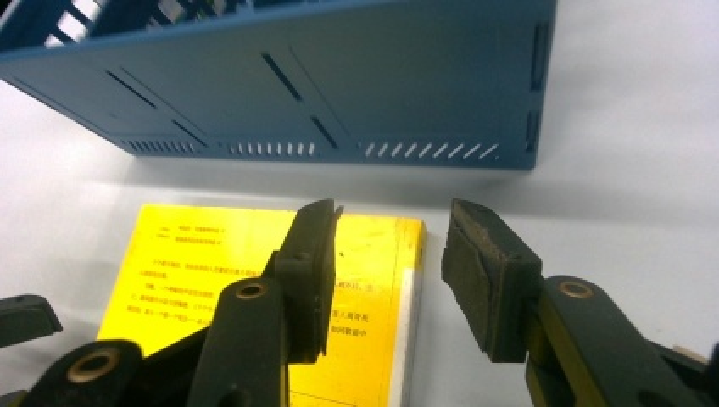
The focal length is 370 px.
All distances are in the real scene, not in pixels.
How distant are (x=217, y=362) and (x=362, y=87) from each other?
0.100 metres

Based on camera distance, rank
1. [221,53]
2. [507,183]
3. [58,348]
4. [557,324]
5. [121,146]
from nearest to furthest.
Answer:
1. [557,324]
2. [221,53]
3. [507,183]
4. [58,348]
5. [121,146]

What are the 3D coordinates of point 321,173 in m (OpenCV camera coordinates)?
(-0.019, -0.016, 0.190)

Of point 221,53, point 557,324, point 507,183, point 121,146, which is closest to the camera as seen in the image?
point 557,324

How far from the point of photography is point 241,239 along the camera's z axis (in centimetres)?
16.4

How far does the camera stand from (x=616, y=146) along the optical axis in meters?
0.144

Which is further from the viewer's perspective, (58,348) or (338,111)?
(58,348)

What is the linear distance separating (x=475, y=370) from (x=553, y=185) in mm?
78

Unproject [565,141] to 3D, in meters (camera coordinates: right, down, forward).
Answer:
(0.086, -0.026, 0.152)

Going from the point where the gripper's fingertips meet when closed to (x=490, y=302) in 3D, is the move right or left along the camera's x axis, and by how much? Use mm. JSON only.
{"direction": "right", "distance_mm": 17}

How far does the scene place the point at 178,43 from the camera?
12.6cm

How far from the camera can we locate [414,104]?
0.129 m

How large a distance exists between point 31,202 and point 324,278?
315mm

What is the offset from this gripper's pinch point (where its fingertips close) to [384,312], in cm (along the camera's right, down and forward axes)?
(0.0, 3.3, 2.3)

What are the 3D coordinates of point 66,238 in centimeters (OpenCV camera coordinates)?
(-19.7, 2.3, 24.6)

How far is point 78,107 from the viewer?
19.8 centimetres

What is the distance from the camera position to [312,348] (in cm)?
7.1

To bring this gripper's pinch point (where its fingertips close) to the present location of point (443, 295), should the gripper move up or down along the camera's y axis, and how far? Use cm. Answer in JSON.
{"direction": "down", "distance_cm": 3.0}

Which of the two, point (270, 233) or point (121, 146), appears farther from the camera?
point (121, 146)

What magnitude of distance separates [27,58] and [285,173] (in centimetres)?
12.2

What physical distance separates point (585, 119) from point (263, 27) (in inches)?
5.17

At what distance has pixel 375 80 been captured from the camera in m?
0.122

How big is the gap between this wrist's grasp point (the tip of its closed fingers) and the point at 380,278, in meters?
0.035

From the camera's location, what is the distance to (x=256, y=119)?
0.541 feet

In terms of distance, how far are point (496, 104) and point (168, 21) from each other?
6.24 inches

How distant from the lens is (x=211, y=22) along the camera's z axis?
0.116 m

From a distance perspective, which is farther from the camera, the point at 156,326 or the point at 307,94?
the point at 156,326
